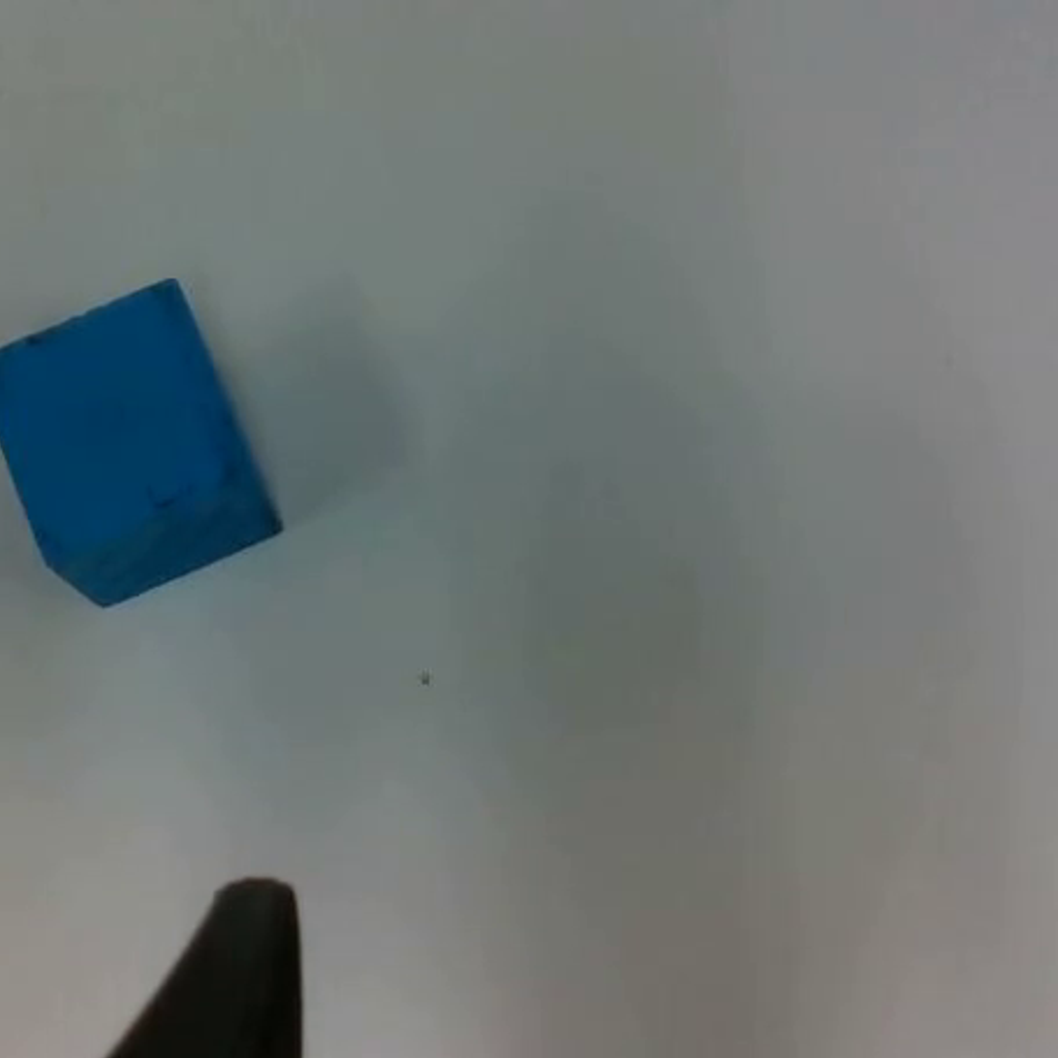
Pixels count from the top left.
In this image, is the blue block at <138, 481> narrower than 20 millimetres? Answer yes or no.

no

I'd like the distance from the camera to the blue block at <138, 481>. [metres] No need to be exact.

0.30

